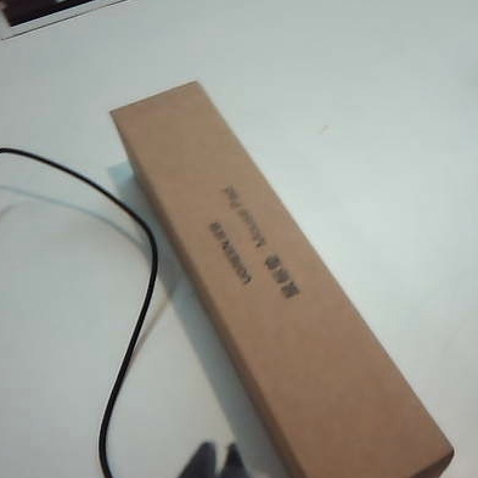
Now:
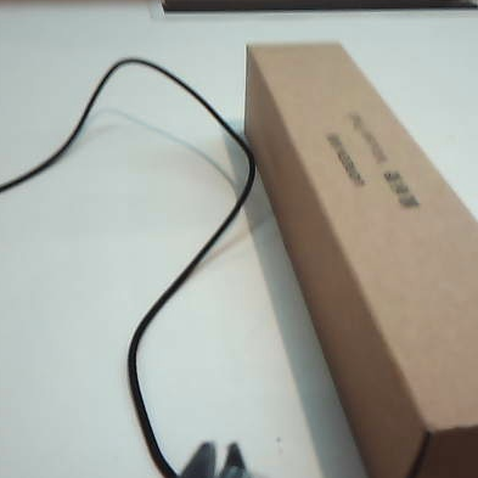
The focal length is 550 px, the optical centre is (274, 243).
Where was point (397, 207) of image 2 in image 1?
[281, 299]
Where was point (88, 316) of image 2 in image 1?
[55, 435]
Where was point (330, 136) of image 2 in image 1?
[211, 225]
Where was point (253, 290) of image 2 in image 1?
[185, 361]
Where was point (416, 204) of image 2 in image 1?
[296, 292]
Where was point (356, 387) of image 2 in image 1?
[282, 454]
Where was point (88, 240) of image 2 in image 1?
[29, 354]
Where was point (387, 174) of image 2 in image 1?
[268, 261]
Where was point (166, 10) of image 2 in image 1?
[10, 22]
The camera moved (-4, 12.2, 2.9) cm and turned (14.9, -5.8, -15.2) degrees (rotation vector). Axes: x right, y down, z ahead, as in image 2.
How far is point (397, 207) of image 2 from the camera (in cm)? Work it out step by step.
In image 1: (281, 299)
Lens distortion: small
With the camera's turn undone = (281, 299) rotated by (-14.9, 5.8, 15.2) degrees = (303, 458)
Parallax in y = 458 − 207 = 251 px
Pixels from centre = 458 − 243 = 215 px
Depth = (focal length × move down − pixels from centre × move ahead) / parallax = (550 × 12.2 − 215 × 2.9) / 251 = (6710 − 623.5) / 251 = 6086.5 / 251 = 24.2 cm
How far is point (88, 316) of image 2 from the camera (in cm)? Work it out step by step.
In image 1: (55, 435)
Lens distortion: small
With the camera's turn undone = (55, 435) rotated by (-14.9, 5.8, 15.2) degrees = (30, 535)
Parallax in y = 535 − 316 = 219 px
Pixels from centre = 535 − 243 = 292 px
Depth = (focal length × move down − pixels from centre × move ahead) / parallax = (550 × 12.2 − 292 × 2.9) / 219 = (6710 − 846.8) / 219 = 5863.2 / 219 = 26.8 cm
